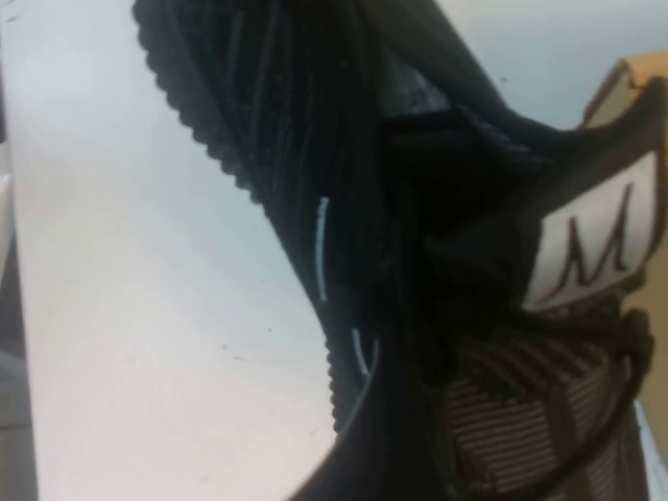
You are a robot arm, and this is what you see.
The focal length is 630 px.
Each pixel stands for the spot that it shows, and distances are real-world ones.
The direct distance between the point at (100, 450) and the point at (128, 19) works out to 33.4 centimeters.
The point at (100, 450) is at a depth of 39.4 centimeters.
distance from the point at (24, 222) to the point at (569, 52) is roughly 42.7 centimeters
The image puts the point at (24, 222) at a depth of 44.9 centimeters.
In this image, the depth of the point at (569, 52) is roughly 49.3 centimeters.
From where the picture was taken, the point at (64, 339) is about 41.9 centimeters away.
